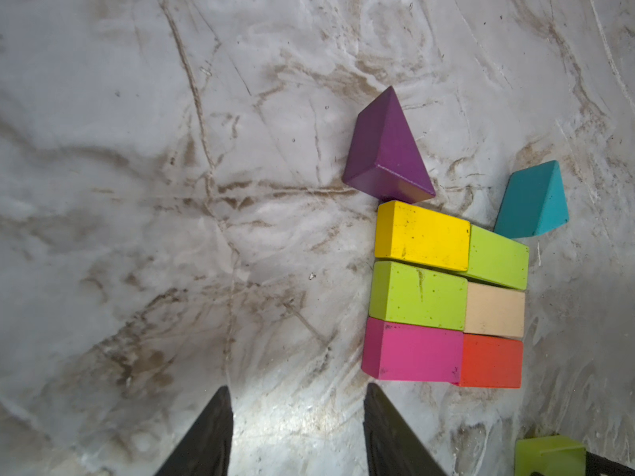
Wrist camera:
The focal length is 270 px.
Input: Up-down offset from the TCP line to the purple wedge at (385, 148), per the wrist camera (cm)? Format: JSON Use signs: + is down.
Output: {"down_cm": -6.9}
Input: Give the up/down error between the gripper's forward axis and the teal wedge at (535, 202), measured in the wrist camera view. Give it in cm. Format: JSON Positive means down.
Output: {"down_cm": -3.1}
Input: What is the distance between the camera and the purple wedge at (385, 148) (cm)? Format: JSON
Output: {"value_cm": 12.7}
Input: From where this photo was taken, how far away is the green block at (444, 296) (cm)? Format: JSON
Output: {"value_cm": 15.7}
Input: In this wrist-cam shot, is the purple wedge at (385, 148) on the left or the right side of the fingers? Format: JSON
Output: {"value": "right"}
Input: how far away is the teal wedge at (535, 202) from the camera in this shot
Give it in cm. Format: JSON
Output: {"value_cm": 18.1}
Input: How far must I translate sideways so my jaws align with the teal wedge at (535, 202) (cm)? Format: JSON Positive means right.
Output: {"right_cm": 16.1}
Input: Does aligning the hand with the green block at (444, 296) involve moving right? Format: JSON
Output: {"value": true}
